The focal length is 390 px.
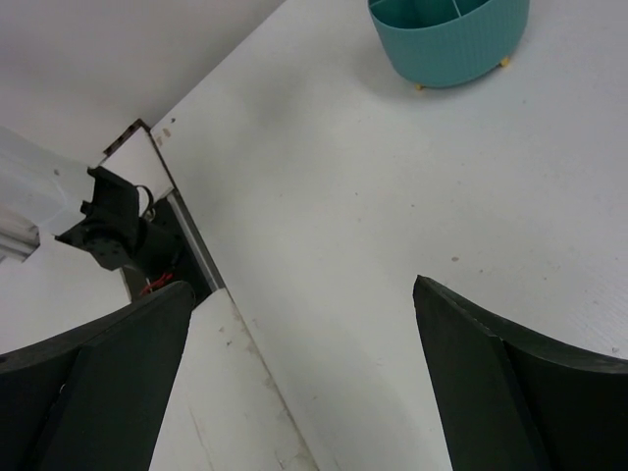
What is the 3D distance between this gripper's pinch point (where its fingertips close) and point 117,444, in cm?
7.7

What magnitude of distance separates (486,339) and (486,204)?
29.4 centimetres

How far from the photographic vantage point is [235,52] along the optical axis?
0.648m

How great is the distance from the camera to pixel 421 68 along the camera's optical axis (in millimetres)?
395

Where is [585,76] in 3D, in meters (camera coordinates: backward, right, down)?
(-0.358, 0.252, -0.151)

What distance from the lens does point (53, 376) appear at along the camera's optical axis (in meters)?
0.072

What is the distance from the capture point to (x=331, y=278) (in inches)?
15.48

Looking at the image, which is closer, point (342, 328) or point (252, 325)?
point (342, 328)

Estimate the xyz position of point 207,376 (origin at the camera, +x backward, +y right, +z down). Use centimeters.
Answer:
(-41.1, -11.5, 14.7)

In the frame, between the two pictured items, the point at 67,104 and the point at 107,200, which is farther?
the point at 67,104

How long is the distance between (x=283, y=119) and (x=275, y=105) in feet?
0.112

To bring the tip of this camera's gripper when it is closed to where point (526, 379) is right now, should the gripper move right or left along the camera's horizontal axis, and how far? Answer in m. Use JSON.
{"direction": "right", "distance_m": 0.044}

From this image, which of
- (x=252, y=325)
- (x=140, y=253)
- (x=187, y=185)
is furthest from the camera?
(x=187, y=185)

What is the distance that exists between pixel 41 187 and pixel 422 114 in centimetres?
38.2

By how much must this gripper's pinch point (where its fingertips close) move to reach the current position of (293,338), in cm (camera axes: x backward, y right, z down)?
(-23.6, -1.7, 8.0)

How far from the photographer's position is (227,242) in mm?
478

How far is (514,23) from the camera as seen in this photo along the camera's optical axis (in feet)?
1.185

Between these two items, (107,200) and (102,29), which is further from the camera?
(102,29)

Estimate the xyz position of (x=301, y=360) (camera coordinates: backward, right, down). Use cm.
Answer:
(-37.2, -1.4, 11.7)

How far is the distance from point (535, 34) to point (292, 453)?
47.6 cm

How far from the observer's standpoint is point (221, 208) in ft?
1.666

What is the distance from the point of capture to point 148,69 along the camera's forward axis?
2.144 ft

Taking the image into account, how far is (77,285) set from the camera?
1.918 ft

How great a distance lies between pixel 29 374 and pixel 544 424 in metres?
0.089

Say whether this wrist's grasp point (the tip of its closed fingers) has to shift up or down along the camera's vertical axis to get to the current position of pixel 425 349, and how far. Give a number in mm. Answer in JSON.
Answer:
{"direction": "down", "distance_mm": 20}

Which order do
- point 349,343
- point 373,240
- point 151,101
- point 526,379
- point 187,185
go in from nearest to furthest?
point 526,379, point 349,343, point 373,240, point 187,185, point 151,101

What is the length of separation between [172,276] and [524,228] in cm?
39.6
